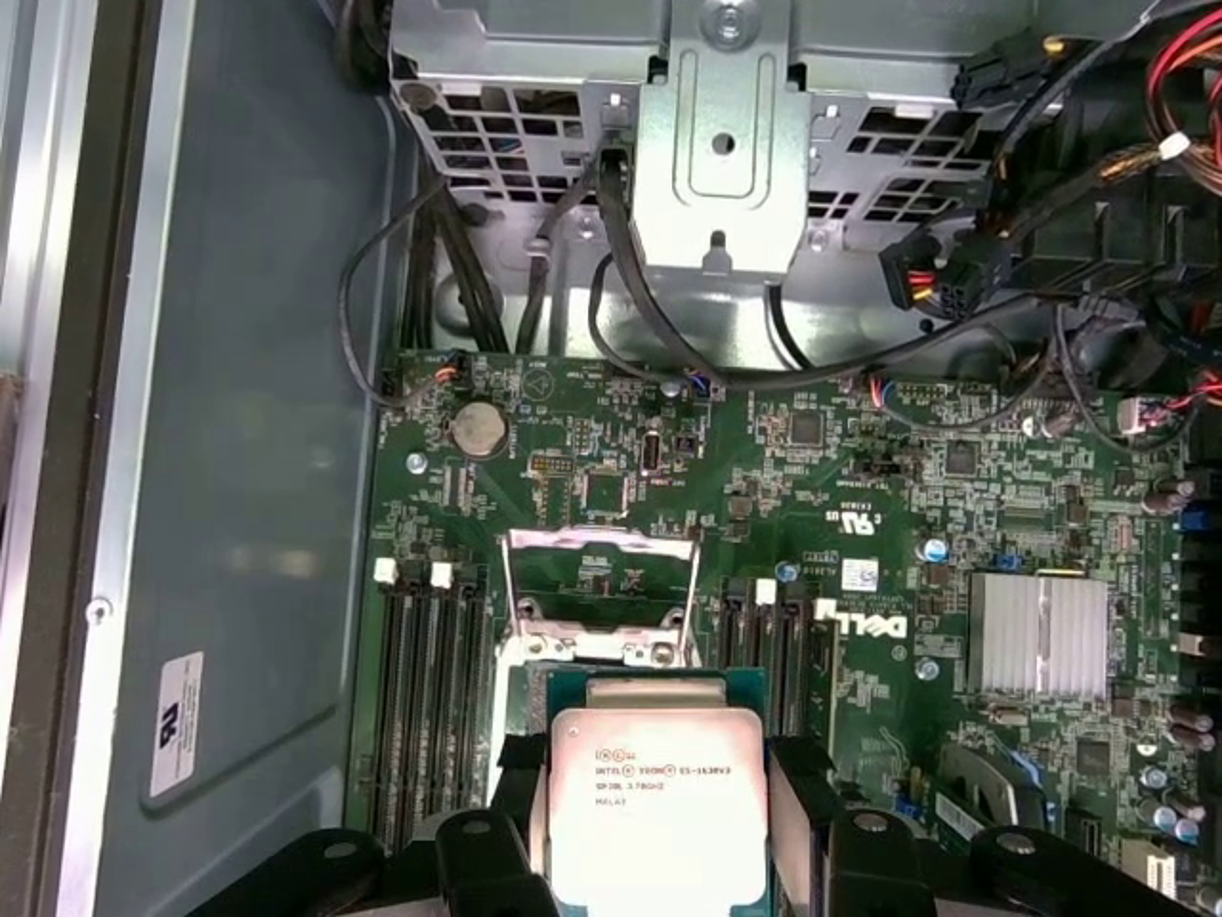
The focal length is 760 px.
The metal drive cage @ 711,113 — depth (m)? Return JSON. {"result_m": 0.210}
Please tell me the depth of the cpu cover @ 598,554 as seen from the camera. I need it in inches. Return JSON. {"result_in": 11.2}
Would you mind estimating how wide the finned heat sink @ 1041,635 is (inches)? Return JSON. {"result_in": 1.8}
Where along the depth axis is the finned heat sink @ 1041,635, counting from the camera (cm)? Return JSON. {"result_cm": 26.5}
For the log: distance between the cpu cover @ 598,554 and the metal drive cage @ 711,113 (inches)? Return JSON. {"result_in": 6.1}
